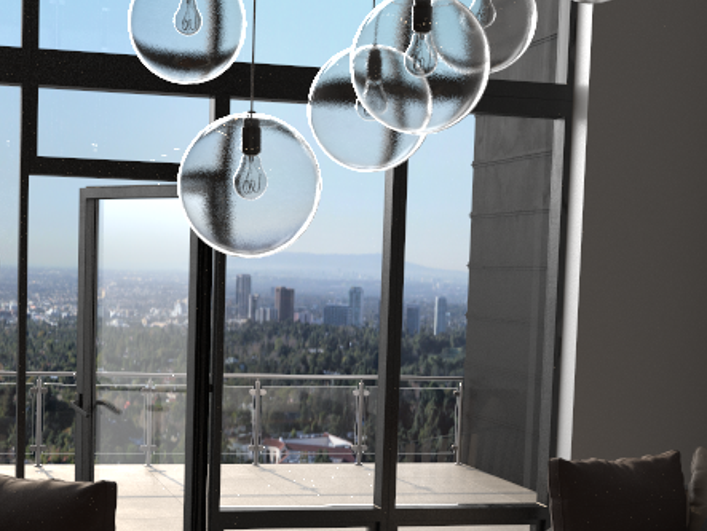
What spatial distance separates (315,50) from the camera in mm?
6611

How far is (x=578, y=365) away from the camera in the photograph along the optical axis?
6710 millimetres

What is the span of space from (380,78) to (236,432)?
4.35 metres

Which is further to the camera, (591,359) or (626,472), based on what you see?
(591,359)

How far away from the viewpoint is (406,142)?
8.68 ft

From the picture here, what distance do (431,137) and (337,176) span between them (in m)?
0.50

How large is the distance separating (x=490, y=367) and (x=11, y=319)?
2.32 m

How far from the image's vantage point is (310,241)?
21.7 ft

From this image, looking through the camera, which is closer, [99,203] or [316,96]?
[316,96]

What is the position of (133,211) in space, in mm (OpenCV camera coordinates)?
(-1065, -259, 6760)

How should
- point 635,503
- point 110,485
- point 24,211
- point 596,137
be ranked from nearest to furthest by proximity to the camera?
point 110,485
point 635,503
point 24,211
point 596,137

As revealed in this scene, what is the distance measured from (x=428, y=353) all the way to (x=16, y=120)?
2213 millimetres

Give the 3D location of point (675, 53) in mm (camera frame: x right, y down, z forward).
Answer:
(1528, -998, 6843)

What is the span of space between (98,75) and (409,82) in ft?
13.5

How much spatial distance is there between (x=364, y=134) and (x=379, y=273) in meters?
4.10

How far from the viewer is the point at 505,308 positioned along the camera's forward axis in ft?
22.6

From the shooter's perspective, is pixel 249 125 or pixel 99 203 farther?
pixel 99 203

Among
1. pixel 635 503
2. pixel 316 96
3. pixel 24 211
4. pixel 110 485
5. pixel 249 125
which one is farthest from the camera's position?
pixel 24 211

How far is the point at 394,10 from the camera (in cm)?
235

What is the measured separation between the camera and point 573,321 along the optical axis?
674 centimetres

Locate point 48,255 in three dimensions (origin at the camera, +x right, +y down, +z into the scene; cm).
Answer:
(-506, -15, 2308)

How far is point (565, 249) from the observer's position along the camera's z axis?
6.86 metres

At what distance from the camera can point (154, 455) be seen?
664 cm
